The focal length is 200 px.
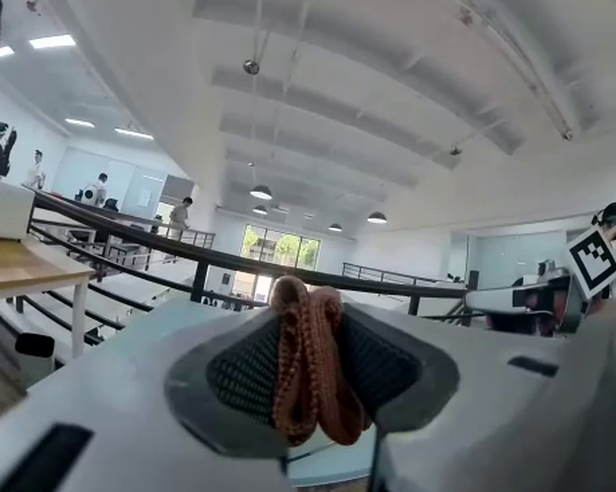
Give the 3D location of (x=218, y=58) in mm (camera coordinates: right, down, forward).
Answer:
(-1539, -3073, 2310)

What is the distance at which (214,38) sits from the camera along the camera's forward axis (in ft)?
6.043

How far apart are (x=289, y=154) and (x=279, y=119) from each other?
123.6 centimetres

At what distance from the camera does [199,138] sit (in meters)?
3.585

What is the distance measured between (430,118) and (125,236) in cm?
455.3

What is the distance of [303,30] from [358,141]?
2806 mm

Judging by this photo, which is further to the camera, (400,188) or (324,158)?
(400,188)

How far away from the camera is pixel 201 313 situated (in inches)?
33.55

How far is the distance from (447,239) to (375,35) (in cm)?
468.2

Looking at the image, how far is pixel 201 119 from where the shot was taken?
3287 mm

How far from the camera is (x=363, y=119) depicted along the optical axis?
3.519m

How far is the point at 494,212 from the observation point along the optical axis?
336.9 centimetres

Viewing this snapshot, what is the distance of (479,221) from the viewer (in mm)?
3668

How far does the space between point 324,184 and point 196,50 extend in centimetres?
481.1

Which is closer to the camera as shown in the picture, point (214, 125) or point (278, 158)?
point (214, 125)

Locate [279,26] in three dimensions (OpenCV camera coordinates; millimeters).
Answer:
(-342, -2618, 1551)

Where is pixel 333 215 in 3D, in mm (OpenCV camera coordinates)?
(942, -1121, 7354)

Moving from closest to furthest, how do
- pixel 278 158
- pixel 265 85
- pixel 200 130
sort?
pixel 265 85 < pixel 200 130 < pixel 278 158

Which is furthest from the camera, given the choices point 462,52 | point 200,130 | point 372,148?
point 372,148

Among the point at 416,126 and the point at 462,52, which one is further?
the point at 416,126

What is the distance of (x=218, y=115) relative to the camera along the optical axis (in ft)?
12.823

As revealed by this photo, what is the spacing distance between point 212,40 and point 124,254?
12.174ft

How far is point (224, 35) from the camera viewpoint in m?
1.804
